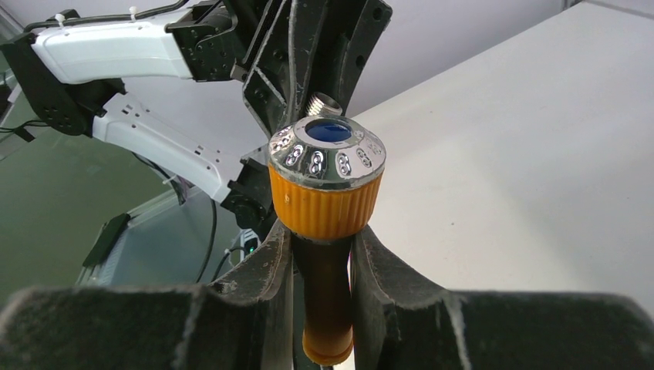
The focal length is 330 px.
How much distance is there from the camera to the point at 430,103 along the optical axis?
0.673 meters

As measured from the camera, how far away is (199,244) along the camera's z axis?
68.3 centimetres

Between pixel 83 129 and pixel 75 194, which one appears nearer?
pixel 83 129

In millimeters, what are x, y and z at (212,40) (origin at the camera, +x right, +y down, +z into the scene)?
(-105, -129, 295)

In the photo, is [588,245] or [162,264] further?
[162,264]

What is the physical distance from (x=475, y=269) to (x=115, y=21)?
495 millimetres

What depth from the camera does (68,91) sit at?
15.15 inches

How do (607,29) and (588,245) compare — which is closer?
(588,245)

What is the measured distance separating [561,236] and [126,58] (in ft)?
1.734

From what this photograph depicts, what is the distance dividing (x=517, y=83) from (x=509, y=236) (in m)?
0.334

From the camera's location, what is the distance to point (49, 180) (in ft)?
4.375

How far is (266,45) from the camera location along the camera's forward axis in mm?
217

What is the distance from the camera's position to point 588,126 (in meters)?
0.480

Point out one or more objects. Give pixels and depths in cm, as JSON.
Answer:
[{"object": "ribbed orange knob", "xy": [326, 203], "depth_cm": 9.7}]

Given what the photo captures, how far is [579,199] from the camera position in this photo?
0.415 metres

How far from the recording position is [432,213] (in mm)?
494

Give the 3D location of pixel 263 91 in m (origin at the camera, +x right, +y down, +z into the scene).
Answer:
(-0.045, -0.063, 0.224)

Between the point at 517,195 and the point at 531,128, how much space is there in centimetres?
13.9
